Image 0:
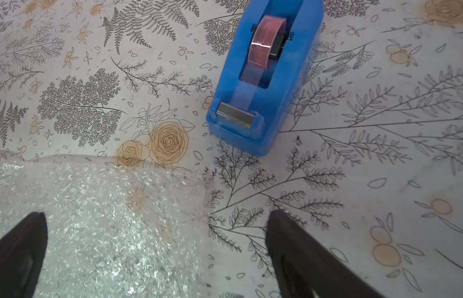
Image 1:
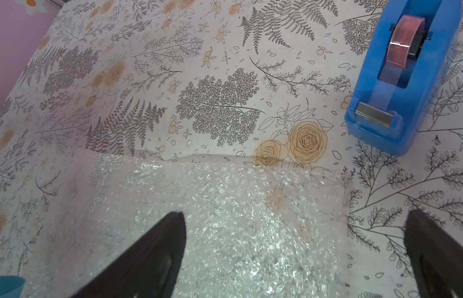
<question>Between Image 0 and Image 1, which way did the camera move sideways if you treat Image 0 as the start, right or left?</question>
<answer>Left.</answer>
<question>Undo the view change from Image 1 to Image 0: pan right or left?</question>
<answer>Left.</answer>
